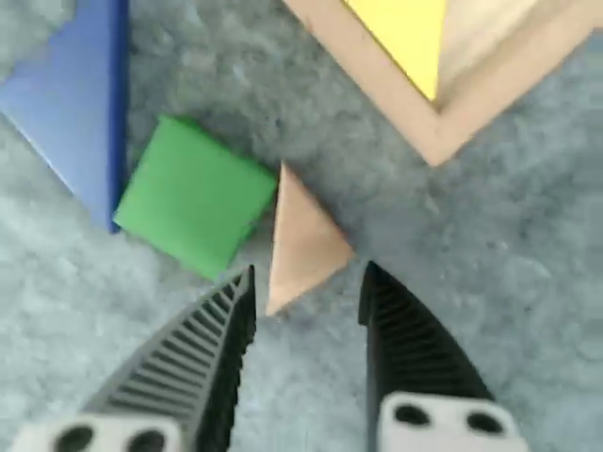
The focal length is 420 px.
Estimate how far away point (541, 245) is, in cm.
13.0
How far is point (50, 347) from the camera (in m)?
0.151
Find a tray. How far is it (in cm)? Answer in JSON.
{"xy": [471, 104], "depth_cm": 11.0}
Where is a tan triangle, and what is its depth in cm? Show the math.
Pixel: (301, 240)
Endpoints: (273, 239), (351, 247)
Size in pixels = √((351 - 273)² + (247 - 239)²) = 78 px
Real size ≈ 2.3 cm
Depth = focal length · real size / size in pixels = 420 · 2.3 / 78 = 12.4 cm
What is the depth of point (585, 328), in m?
0.139
